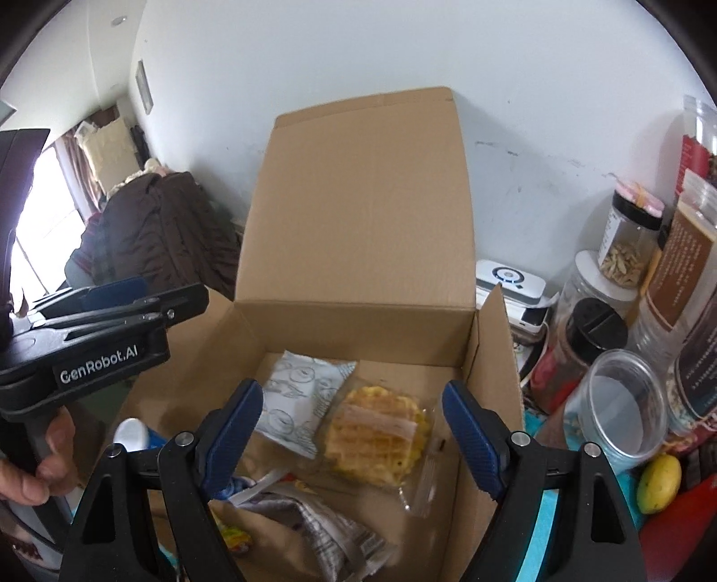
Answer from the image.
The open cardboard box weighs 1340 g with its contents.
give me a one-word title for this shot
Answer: Snacks
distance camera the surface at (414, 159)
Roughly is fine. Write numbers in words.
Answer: twenty-three centimetres
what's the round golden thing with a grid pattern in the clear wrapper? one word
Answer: Waffle
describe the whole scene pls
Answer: A gripper with two dark fingers is held over an open cardboard box containing several packaged items. Clear jars and containers stand to the right of the box against a white wall. Dark clothing is piled up in the background on the left, near a bright window.
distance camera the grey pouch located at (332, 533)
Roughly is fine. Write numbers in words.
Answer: fourteen centimetres
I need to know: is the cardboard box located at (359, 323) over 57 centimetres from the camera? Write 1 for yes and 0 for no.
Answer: 0
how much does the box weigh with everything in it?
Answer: 1340 g
